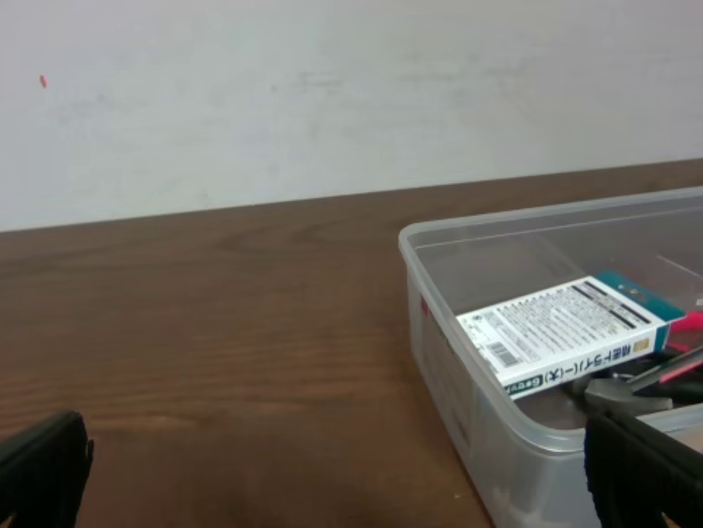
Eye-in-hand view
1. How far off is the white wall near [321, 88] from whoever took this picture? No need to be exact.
About 527 millimetres from the camera.
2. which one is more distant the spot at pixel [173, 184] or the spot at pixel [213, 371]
The spot at pixel [173, 184] is deeper.
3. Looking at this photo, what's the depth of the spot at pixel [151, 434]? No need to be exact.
Estimated at 306 millimetres.
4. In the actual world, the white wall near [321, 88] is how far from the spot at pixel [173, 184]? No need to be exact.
Close to 205 millimetres.
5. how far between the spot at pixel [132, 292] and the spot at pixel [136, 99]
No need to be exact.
Roughly 212 millimetres.
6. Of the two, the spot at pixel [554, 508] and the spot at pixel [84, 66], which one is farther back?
The spot at pixel [84, 66] is further.
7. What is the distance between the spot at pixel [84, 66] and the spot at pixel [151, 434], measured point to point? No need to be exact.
My estimate is 387 millimetres.
